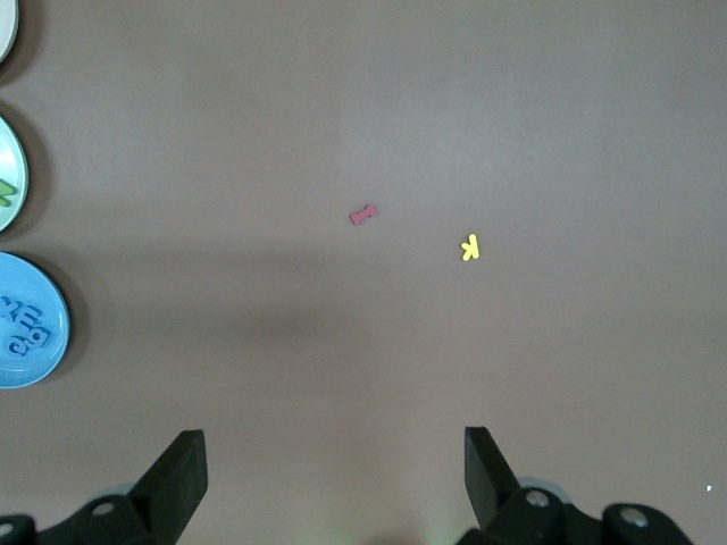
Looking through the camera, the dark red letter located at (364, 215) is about 0.589 meters away.
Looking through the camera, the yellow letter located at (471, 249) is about 0.595 meters away.
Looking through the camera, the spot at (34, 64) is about 0.560 meters away.
